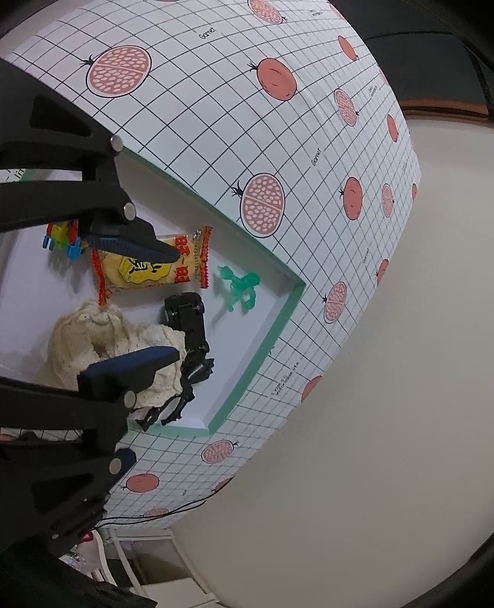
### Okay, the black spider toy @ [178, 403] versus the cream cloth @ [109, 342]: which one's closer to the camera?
cream cloth

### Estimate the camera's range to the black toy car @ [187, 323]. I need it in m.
0.201

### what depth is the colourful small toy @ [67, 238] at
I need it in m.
0.123

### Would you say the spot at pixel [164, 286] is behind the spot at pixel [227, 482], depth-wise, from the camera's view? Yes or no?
No.

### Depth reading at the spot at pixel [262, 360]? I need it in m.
0.273

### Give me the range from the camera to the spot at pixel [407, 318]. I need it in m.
0.396

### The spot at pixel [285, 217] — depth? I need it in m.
0.251

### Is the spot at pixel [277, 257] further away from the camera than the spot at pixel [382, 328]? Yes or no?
No.

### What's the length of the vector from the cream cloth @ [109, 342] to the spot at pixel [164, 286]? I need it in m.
0.073

